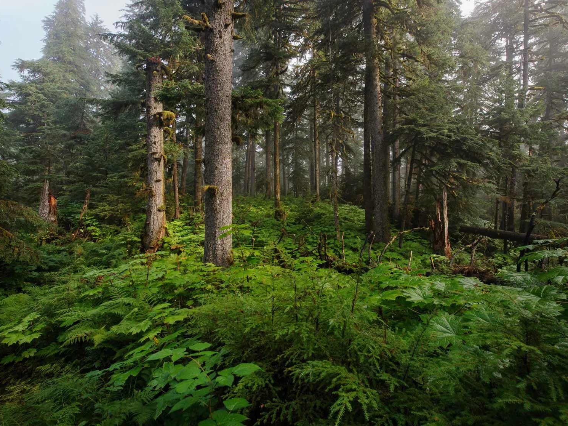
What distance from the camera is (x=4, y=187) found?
23.7 feet

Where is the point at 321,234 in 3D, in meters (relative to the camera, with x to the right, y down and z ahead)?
(0.81, 0.46, 5.38)

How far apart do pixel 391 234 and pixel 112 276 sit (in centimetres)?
926

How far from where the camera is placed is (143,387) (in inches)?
83.9

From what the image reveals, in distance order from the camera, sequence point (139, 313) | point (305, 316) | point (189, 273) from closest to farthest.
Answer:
point (305, 316) → point (139, 313) → point (189, 273)

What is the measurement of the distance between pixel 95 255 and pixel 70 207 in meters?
8.22

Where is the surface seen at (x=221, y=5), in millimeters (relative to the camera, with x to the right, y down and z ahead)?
(-1301, -4285, 5086)

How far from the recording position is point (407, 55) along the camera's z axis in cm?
928

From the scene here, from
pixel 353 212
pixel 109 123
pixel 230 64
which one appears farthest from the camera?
pixel 109 123

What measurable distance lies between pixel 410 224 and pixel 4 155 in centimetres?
2602

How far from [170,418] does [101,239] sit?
10.2 meters

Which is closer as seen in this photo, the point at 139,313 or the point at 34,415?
the point at 34,415

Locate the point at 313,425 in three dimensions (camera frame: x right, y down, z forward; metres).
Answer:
(0.15, 1.13, 1.32)

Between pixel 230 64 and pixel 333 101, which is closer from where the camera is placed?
pixel 230 64

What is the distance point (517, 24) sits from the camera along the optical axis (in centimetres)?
1792

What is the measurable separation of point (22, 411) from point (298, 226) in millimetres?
9030

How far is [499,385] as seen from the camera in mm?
1085

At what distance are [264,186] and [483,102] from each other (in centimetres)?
1713

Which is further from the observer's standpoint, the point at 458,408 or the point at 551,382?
the point at 458,408

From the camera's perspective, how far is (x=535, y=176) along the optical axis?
10.6 meters

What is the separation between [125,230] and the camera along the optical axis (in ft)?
32.8

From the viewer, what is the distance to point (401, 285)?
278cm

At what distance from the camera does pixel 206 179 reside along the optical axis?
204 inches
